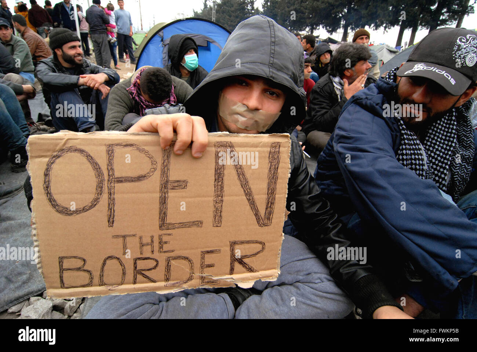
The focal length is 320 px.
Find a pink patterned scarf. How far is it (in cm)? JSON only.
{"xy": [141, 98], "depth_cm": 195.6}
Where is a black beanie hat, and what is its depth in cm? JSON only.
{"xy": [61, 37], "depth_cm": 216.0}
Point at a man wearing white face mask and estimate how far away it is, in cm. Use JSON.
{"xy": [185, 60], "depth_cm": 251.4}
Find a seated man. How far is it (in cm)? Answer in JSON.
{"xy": [303, 190], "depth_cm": 103.0}
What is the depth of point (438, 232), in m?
0.88
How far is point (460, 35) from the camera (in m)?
1.00
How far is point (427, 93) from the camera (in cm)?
102.1
